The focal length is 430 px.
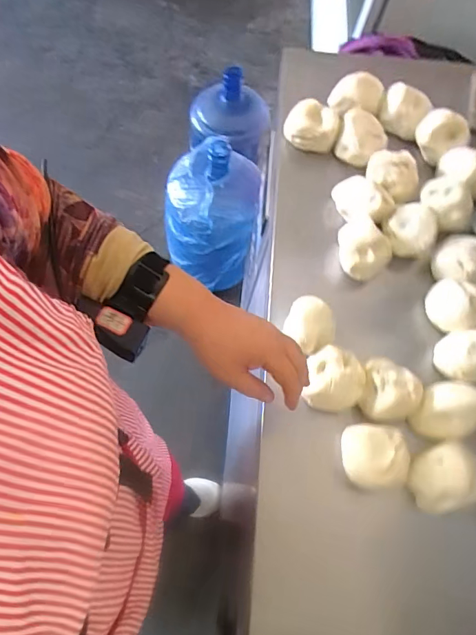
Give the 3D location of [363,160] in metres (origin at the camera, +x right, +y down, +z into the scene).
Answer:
(0.179, -0.227, 0.678)

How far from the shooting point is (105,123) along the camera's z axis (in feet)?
6.202

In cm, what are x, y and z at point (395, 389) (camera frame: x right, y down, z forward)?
(17.5, 8.5, 50.6)

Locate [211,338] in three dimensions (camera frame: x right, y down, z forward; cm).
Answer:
(-2.6, 2.0, 39.2)

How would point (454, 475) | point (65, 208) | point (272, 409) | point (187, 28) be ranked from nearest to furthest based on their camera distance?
1. point (65, 208)
2. point (454, 475)
3. point (272, 409)
4. point (187, 28)

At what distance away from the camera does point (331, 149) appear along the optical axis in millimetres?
694

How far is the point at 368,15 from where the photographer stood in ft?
5.659

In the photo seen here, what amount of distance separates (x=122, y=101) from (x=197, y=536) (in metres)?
1.717

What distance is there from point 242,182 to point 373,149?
21.38 inches

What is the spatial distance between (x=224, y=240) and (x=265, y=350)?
2.699 feet

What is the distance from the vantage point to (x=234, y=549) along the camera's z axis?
1124 mm

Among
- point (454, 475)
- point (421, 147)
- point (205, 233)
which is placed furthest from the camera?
point (205, 233)

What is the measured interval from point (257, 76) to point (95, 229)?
1.819m

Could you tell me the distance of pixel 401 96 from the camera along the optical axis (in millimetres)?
714

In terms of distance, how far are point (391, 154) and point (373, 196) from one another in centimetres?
8.0

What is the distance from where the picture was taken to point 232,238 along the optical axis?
118.4 cm

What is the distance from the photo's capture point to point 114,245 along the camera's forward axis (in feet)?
1.254

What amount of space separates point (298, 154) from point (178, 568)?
3.464 ft

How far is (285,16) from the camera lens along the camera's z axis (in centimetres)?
210.7

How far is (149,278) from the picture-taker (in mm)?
390

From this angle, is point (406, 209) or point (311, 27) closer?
point (406, 209)

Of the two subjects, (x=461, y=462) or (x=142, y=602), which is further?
(x=461, y=462)

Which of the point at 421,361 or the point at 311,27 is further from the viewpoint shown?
the point at 311,27
